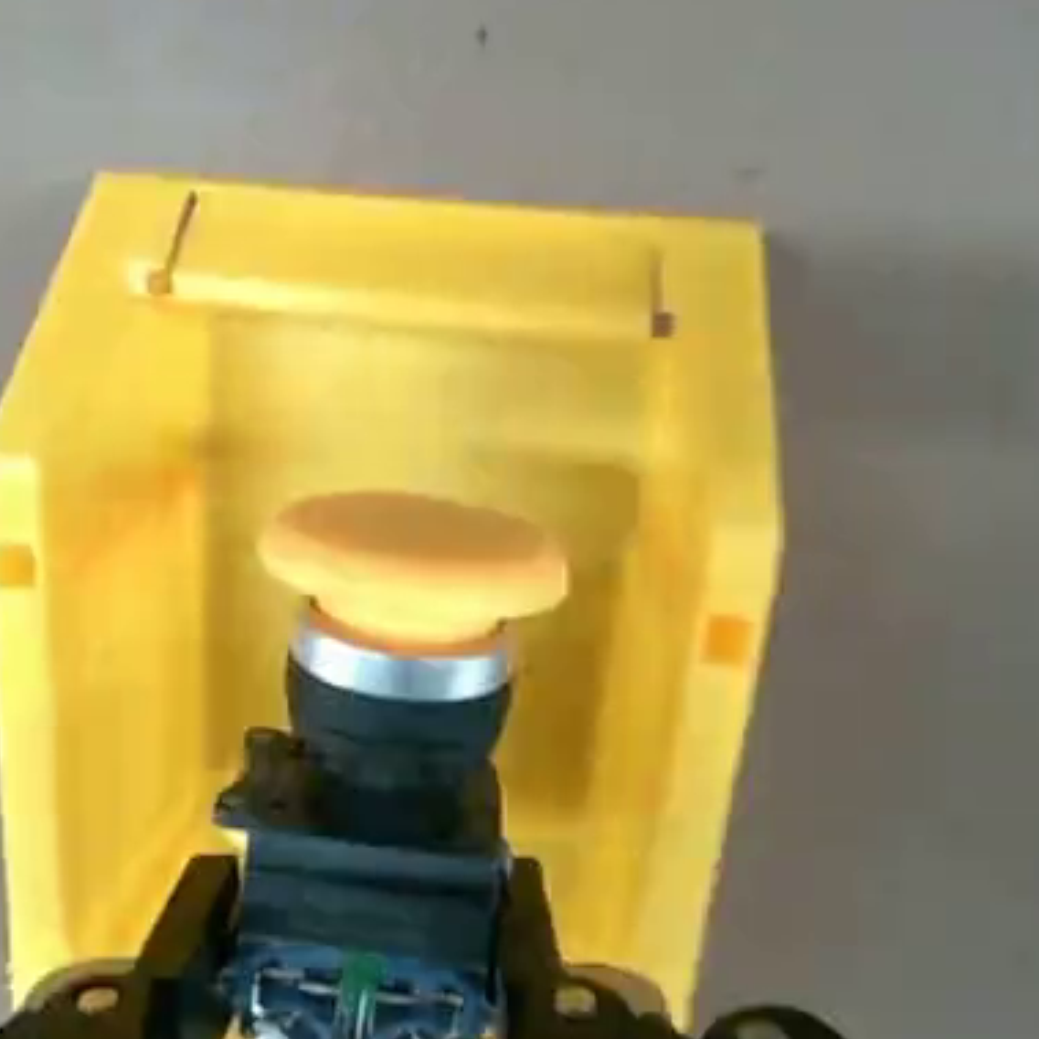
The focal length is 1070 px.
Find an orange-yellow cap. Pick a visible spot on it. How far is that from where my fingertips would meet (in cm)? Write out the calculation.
Where the fingertips would meet: at (367, 911), depth ≈ 15.6 cm
Orange-yellow cap: at (407, 568), depth ≈ 12.0 cm
Forward = object depth - fingertip depth = 12.0 - 15.6 = -3.6 cm
Right of the fingertips ≈ 0.6 cm
Down from the fingertips ≈ -5.0 cm
Straight-line distance = √(forward² + right² + down²) = √((-3.6)² + 0.6² + (-5.0)²) = 6.2 cm
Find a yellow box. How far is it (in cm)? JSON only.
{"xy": [91, 607], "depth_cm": 17.1}
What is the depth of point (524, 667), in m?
0.227
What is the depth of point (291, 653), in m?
0.129
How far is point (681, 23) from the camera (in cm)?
18.6
